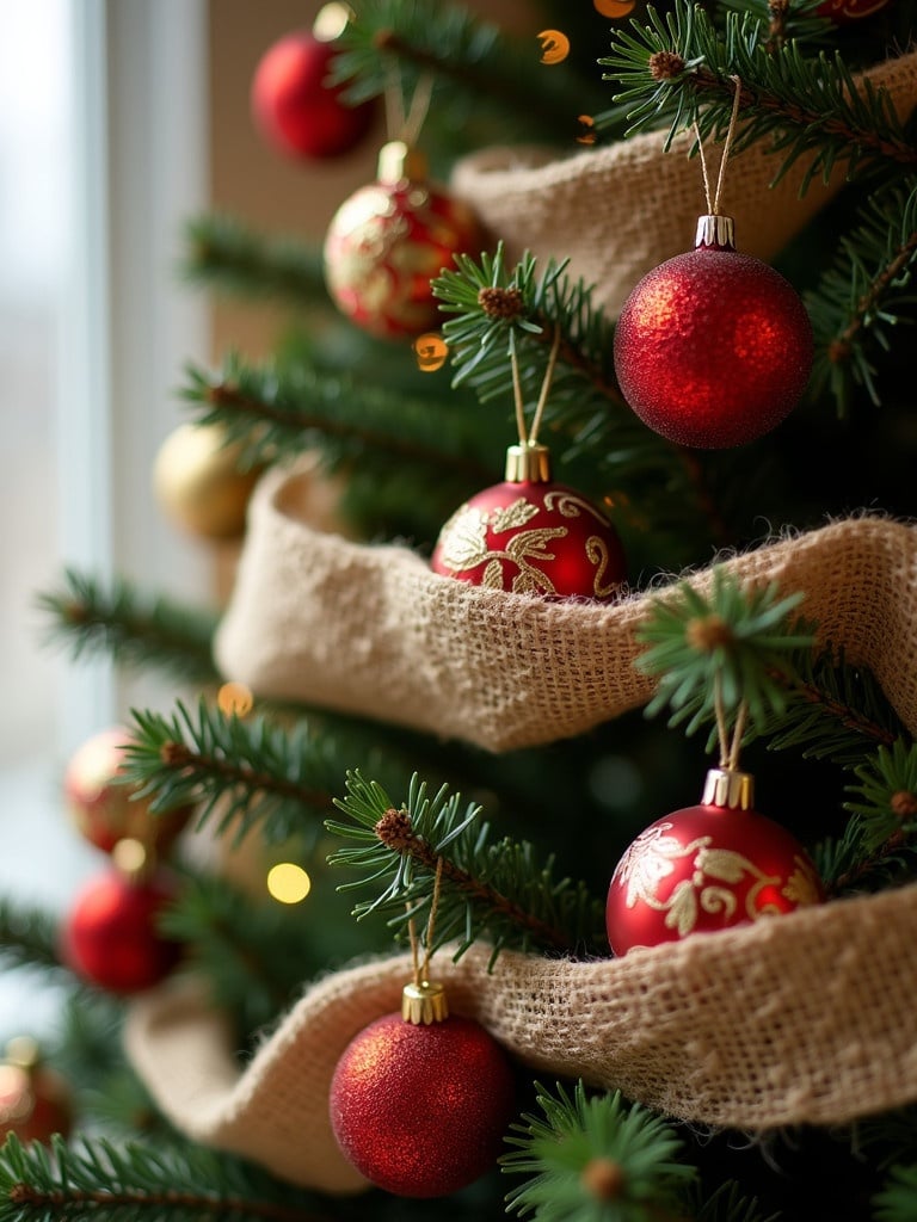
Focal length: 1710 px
**What's farther from the viewpoint: the gold bauble @ (203,481) or the ornament hanging string @ (725,153)?
Options: the gold bauble | the ornament hanging string**
the gold bauble

**What's farther from the viewpoint: the point at (703,143) or the point at (51,449)?
Options: the point at (51,449) | the point at (703,143)**
the point at (51,449)

**What's farther from the viewpoint: the point at (596,221) or the point at (740,896)?
Options: the point at (740,896) | the point at (596,221)**
the point at (596,221)

